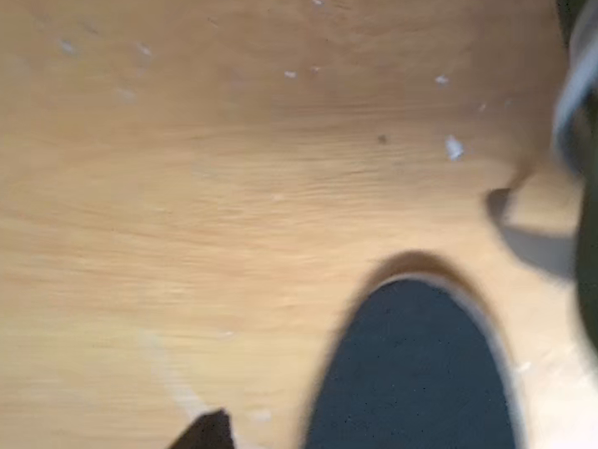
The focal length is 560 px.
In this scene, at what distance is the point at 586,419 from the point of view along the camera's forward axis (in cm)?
16.5

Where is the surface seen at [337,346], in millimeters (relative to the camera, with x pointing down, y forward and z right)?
(37, 196, 15)

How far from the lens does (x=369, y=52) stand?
0.174 m

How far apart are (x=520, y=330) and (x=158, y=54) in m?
0.154

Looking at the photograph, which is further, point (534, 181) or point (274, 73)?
point (274, 73)

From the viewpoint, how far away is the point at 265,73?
193 millimetres

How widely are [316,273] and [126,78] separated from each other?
9.9cm

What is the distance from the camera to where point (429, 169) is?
172 mm

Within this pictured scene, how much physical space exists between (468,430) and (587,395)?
0.038 metres

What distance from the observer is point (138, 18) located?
0.702ft

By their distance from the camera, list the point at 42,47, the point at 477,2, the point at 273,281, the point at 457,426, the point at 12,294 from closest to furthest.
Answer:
the point at 477,2 → the point at 457,426 → the point at 273,281 → the point at 42,47 → the point at 12,294

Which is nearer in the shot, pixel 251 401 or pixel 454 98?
pixel 454 98

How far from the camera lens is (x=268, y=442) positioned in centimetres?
22.1

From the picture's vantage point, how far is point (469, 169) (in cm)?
16.6

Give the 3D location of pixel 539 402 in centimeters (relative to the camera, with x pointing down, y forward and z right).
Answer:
(5.1, 17.1, 7.4)

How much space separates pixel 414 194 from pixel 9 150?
0.562ft

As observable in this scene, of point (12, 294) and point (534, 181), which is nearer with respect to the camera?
point (534, 181)

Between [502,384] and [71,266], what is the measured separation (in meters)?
0.171

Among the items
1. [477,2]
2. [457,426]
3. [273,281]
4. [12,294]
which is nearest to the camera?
[477,2]

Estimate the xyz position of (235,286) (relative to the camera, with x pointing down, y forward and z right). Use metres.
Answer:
(0.019, 0.215, -0.020)

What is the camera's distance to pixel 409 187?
6.95 inches

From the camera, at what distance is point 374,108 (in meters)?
0.177
